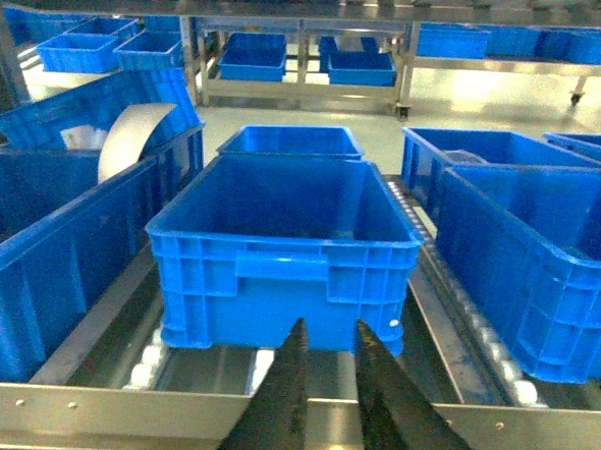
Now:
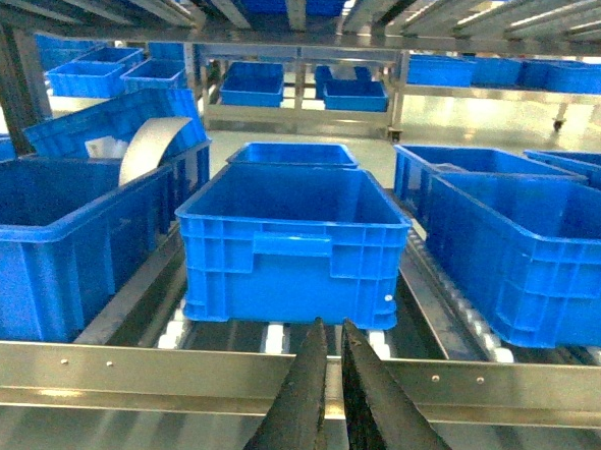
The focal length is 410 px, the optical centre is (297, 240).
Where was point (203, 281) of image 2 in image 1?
[181, 305]
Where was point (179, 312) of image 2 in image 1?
[158, 334]
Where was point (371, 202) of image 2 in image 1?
[376, 203]
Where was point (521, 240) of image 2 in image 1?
[552, 263]
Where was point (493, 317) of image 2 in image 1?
[514, 342]
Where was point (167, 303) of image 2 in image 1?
[149, 318]
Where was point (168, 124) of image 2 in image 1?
[151, 111]
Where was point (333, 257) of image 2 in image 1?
[330, 279]
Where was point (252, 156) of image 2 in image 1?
[248, 141]
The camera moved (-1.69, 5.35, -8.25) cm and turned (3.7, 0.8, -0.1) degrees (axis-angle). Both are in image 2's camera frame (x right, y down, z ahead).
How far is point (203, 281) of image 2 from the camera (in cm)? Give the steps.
In image 1: (181, 305)
Lens distortion: small
Corrected for the turn = (181, 305) rotated by (-3.7, -0.8, 0.1) degrees = (173, 333)
Shift in y = 333 - 281 = 52 px
Pixels from centre = 333 - 240 = 93 px
Depth = (focal length * move down - pixels from centre * move ahead) / shift = (410 * 5.35 - 93 * (-8.25)) / 52 = (2193.5 - (-767.25)) / 52 = 2960.75 / 52 = 56.9 cm
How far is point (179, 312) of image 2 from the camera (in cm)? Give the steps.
In image 1: (158, 334)
Lens distortion: small
Corrected for the turn = (158, 334) rotated by (-3.7, -0.8, 0.1) degrees = (149, 363)
Shift in y = 363 - 312 = 51 px
Pixels from centre = 363 - 240 = 123 px
Depth = (focal length * move down - pixels from centre * move ahead) / shift = (410 * 5.35 - 123 * (-8.25)) / 51 = (2193.5 - (-1014.75)) / 51 = 3208.25 / 51 = 62.9 cm
